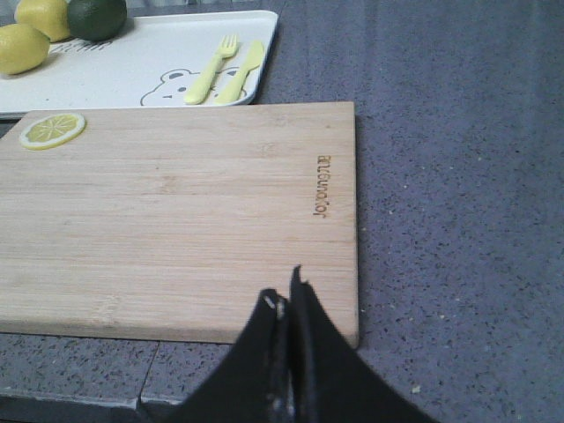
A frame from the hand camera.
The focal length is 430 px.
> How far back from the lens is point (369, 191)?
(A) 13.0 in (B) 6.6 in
(A) 13.0 in
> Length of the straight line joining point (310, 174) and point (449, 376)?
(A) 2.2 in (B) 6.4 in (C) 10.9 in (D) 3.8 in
(B) 6.4 in
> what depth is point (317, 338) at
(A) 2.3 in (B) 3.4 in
(B) 3.4 in
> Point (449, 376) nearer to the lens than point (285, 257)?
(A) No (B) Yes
(B) Yes
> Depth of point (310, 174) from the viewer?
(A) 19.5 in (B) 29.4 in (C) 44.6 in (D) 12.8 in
(D) 12.8 in
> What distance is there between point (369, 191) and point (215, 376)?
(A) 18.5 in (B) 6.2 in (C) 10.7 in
(C) 10.7 in
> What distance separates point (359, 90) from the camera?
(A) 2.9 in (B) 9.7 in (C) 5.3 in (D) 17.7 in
(D) 17.7 in
